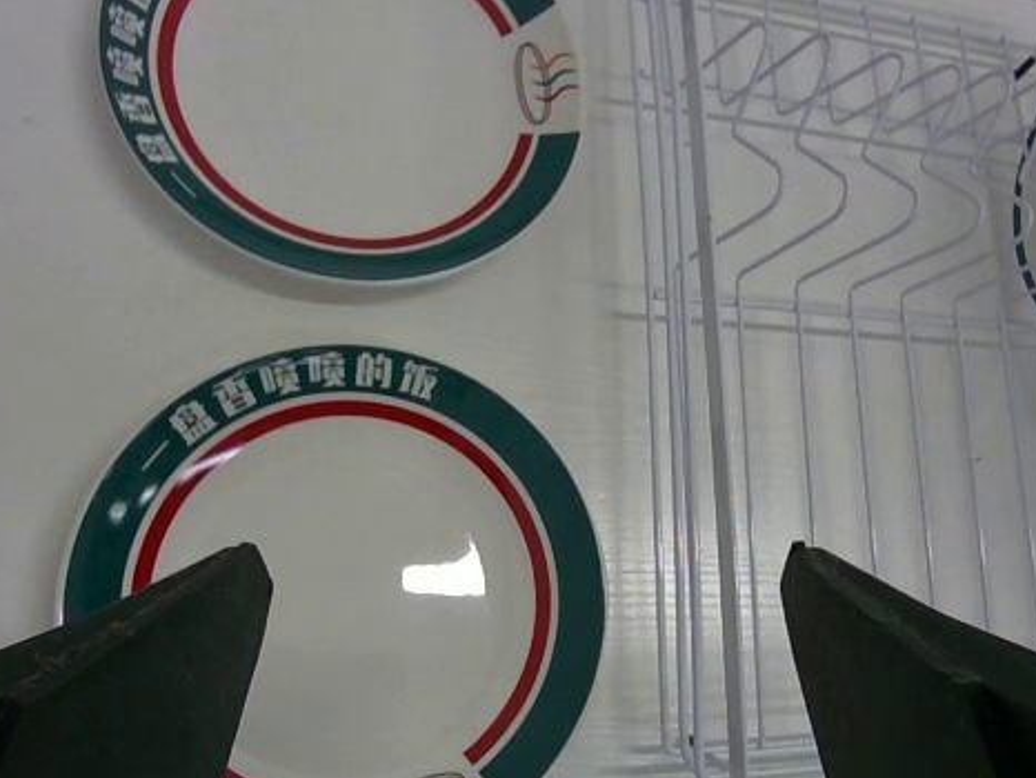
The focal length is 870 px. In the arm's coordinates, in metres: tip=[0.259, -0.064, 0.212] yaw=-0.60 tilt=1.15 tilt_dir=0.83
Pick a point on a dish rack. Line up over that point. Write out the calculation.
Dish rack: at (870, 396)
Where the gripper would land: (386, 635)
Gap right in the image ~ 0.232 m
Gap up in the image ~ 0.119 m
Image right, in the arm's axes = (cos(yaw), sin(yaw)) = (cos(-0.60), sin(-0.60)) = (0.825, -0.565)
Image up, in the arm's axes = (-sin(yaw), cos(yaw)) = (0.565, 0.825)
Move = gap right * image right + gap up * image up = 0.232 * (0.825, -0.565) + 0.119 * (0.565, 0.825) = (0.259, -0.033) m
New position = tip + move = (0.259, -0.064) + (0.259, -0.033) = (0.518, -0.097) m
Distance to move = sqrt(0.259**2 + (-0.033)**2) = 0.261 m
Lined up before moving (within 0.02 m)? 0.261 >= 0.02, so no
